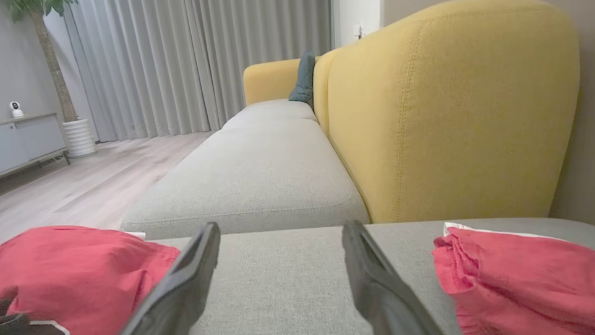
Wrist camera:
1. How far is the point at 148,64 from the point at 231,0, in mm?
1176 millimetres
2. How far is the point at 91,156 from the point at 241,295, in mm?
3513 millimetres
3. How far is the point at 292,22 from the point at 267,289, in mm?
3681 millimetres
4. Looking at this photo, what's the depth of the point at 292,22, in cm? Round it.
357 centimetres
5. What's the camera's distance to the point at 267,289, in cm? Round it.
31 centimetres
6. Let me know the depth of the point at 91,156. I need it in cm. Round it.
309 centimetres
